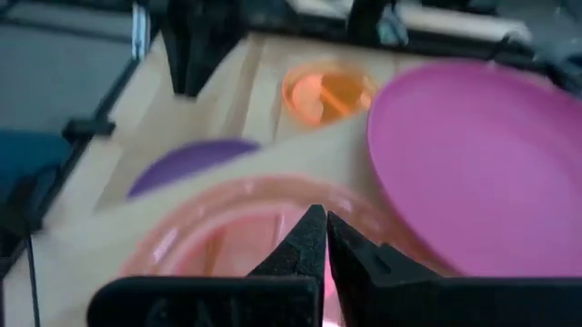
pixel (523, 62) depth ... 54 centimeters
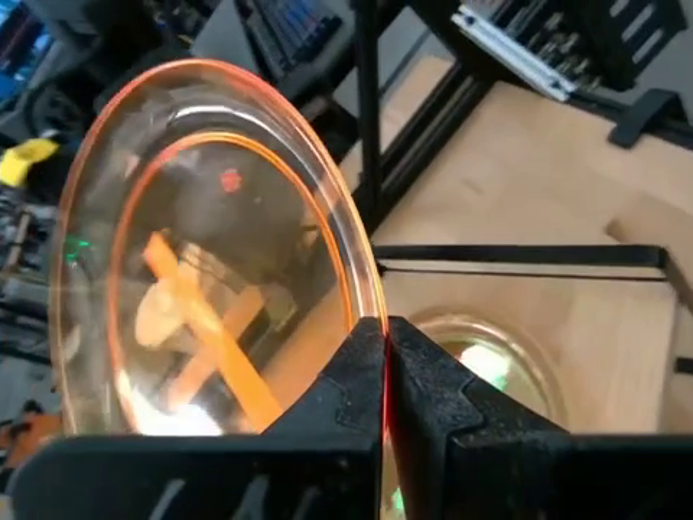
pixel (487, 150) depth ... 54 centimeters
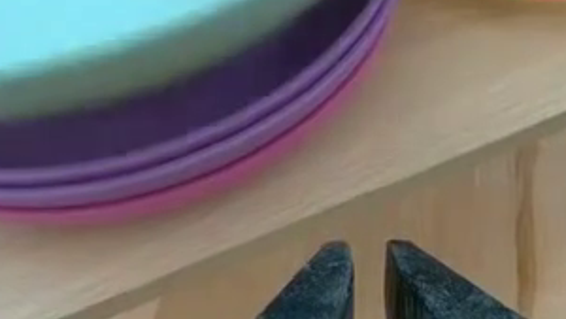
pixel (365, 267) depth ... 33 centimeters
